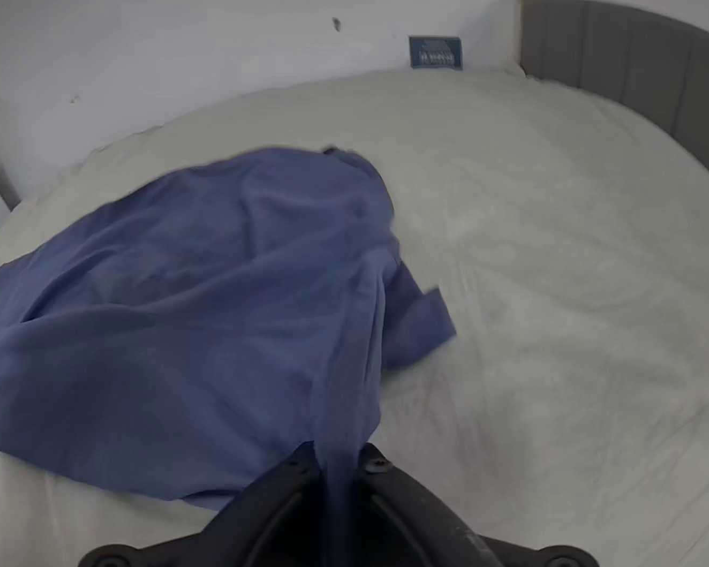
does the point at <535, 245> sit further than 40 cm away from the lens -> nope
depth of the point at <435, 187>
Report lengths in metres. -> about 0.261 m
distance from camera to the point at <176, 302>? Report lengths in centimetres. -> about 18.1 cm
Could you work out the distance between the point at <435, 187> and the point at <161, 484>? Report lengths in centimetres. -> about 29.5 cm
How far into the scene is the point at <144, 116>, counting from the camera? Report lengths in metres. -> about 0.817 m
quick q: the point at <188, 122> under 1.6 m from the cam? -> yep
